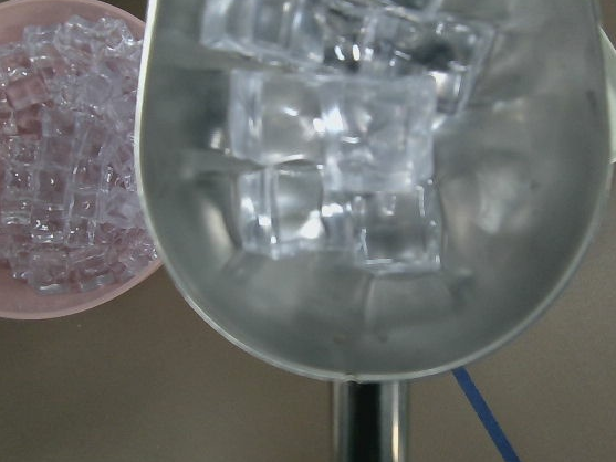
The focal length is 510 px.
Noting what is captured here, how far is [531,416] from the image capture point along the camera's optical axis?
14.74 inches

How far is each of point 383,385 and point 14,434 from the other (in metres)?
0.383

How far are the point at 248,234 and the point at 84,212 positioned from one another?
24.7 centimetres

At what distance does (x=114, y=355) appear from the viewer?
387 mm

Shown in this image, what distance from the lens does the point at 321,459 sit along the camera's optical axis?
37.5 centimetres

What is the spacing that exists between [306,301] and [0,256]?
0.302 metres

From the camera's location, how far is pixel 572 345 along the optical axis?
1.245 feet

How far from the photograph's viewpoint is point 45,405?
38.4cm

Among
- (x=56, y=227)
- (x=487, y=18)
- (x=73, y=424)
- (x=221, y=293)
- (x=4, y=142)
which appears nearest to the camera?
(x=221, y=293)

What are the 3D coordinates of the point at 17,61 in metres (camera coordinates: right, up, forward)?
(-0.189, 0.110, 0.335)

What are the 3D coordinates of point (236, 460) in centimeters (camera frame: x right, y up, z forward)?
(-5.3, -16.9, 37.6)

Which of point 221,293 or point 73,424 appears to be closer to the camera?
point 221,293

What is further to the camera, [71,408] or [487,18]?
[71,408]

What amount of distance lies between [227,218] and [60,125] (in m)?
0.274

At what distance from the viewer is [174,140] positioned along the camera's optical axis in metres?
0.128

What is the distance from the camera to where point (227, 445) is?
378mm

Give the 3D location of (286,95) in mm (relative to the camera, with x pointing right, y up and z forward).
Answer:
(-5, 35, 131)

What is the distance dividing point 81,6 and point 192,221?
0.266 meters

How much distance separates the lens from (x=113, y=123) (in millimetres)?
334

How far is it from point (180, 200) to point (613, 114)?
1.290 ft

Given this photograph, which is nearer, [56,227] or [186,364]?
[56,227]

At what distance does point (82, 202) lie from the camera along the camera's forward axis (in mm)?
334

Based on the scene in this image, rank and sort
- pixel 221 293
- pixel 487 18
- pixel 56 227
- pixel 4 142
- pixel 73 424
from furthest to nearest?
pixel 73 424 → pixel 4 142 → pixel 56 227 → pixel 487 18 → pixel 221 293
